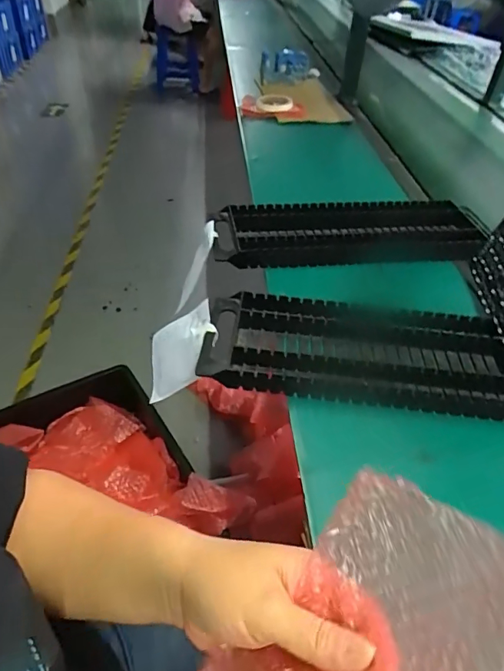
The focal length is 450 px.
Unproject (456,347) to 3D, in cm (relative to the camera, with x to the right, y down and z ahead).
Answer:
(25.1, 1.5, 55.1)

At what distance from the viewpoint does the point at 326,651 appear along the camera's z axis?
0.230m

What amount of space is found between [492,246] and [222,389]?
0.880 meters

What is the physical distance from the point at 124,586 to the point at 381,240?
578 millimetres

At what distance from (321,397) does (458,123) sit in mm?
1554

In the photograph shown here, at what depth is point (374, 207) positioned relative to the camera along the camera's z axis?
2.513ft

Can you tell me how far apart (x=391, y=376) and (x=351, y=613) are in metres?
0.293

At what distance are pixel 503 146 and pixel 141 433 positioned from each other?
54.00 inches

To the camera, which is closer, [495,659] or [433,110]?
[495,659]

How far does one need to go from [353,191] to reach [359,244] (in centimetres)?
45.2

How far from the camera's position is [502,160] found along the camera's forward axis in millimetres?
1427

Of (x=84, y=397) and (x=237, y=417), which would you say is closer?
(x=84, y=397)

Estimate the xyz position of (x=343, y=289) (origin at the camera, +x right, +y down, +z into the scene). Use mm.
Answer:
(143, -72, 705)

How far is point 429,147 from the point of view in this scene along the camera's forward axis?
1643 mm

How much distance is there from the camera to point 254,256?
648mm

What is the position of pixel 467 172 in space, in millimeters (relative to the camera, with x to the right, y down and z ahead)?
(757, -574, 1576)

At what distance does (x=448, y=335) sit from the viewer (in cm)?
54.8

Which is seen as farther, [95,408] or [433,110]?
[433,110]

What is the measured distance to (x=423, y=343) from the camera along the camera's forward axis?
55.1 cm

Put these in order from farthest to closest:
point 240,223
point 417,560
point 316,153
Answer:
point 316,153, point 240,223, point 417,560

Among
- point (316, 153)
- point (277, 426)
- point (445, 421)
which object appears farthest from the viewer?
point (277, 426)

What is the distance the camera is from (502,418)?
19.10 inches

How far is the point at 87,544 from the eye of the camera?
0.304 metres
